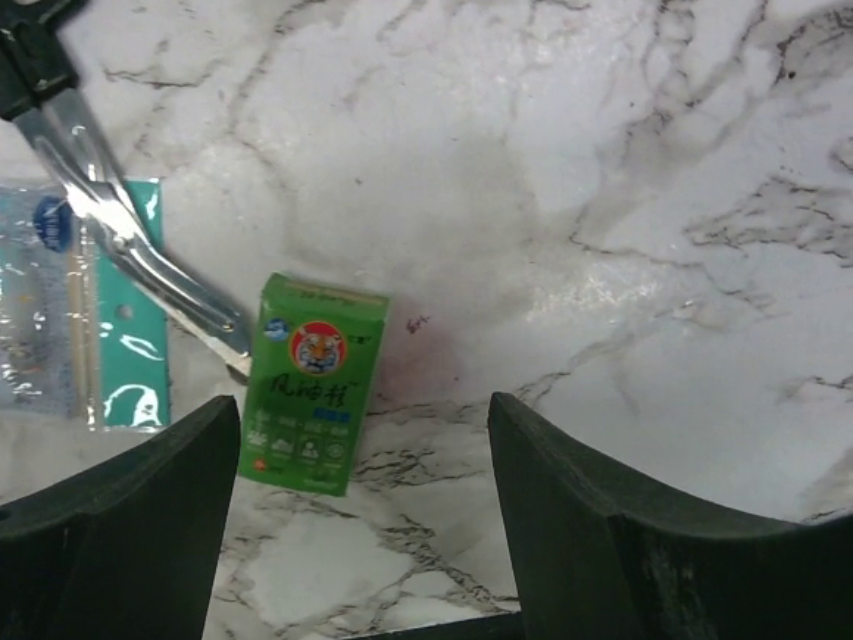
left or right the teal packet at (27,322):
Left
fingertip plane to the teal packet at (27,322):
3.2cm
